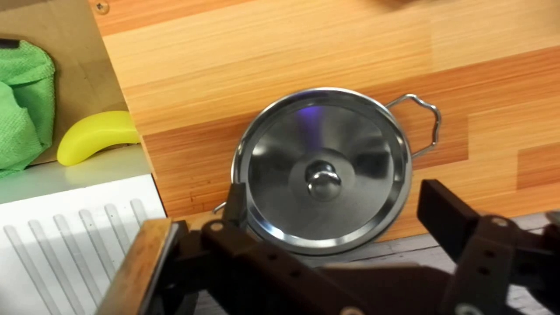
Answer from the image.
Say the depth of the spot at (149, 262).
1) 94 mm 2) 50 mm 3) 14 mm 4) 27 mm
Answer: 1) 94 mm
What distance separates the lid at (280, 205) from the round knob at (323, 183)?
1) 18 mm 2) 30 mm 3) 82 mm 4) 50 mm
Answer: 2) 30 mm
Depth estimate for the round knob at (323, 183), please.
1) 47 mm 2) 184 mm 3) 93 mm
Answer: 2) 184 mm
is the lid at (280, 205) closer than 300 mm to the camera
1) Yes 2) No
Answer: 1) Yes
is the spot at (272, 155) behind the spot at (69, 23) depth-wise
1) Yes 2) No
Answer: 2) No
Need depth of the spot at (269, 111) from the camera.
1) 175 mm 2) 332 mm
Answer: 1) 175 mm
